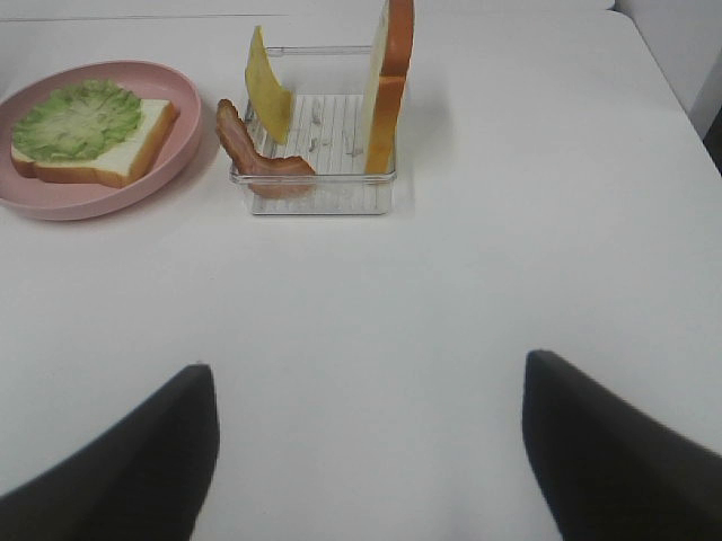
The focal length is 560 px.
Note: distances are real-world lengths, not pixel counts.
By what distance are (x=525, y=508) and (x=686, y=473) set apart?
0.919 feet

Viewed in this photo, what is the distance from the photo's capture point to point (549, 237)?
448mm

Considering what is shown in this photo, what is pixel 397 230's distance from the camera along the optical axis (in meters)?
0.460

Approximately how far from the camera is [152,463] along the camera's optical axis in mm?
87

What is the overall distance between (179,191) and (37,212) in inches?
4.36

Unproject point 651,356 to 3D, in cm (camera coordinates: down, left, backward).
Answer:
(7.1, -19.3, -37.9)

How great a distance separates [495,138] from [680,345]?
0.239 meters

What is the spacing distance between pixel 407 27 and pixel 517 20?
1.003 ft

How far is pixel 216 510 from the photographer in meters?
0.329

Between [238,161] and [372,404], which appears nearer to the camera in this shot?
[372,404]

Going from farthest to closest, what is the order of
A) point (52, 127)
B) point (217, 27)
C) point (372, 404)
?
point (217, 27) > point (52, 127) > point (372, 404)

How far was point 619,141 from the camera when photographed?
517mm

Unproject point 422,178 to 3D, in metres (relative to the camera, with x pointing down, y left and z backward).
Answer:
(-0.063, -0.054, -0.497)

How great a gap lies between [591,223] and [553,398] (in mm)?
386

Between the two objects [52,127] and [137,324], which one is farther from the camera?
[52,127]

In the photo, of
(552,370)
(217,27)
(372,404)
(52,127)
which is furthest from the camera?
(217,27)

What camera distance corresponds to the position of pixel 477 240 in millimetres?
450

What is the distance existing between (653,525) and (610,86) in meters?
0.576

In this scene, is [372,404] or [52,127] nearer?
[372,404]

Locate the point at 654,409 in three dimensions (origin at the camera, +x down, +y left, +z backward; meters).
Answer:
(0.100, -0.183, -0.356)

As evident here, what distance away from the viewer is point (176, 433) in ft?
0.315

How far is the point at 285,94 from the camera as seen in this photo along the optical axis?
1.842ft

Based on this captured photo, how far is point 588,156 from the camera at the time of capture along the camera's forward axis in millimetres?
507
